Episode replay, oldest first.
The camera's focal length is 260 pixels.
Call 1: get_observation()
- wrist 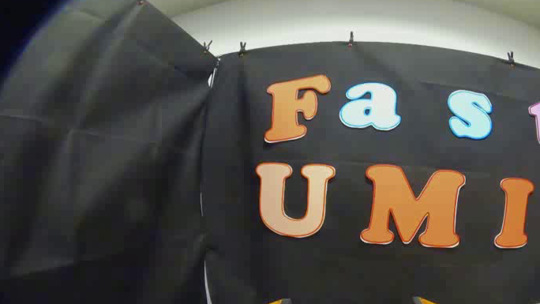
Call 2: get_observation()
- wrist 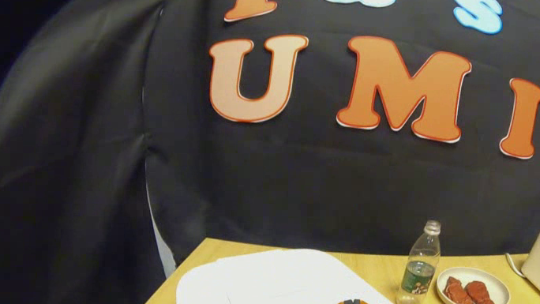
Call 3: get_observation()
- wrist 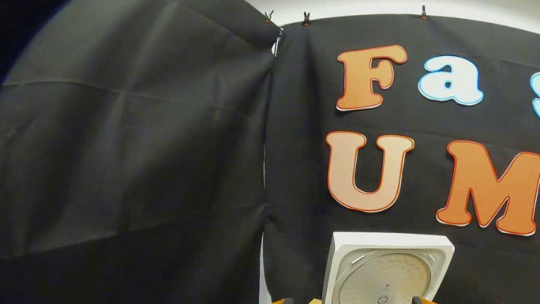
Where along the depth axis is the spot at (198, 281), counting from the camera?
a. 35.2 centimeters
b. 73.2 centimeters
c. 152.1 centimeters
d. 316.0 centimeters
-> b.
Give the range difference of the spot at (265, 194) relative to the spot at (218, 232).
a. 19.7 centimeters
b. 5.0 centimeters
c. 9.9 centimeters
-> a.
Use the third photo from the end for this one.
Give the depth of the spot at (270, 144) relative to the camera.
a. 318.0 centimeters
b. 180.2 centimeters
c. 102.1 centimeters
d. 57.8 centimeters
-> c.
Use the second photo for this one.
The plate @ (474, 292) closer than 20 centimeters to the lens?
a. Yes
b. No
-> b.
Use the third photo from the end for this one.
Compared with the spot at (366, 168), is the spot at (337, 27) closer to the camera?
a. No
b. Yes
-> a.
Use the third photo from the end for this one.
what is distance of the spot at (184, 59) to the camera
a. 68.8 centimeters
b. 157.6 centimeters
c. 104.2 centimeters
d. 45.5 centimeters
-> c.
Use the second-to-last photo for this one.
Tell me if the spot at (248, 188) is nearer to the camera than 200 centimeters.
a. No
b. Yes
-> b.
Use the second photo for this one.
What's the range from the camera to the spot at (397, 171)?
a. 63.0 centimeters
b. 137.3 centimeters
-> a.
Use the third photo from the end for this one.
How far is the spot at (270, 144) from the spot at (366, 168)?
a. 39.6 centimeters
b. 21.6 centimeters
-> a.
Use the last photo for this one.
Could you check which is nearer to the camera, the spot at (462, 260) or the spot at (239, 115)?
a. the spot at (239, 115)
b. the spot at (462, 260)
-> b.
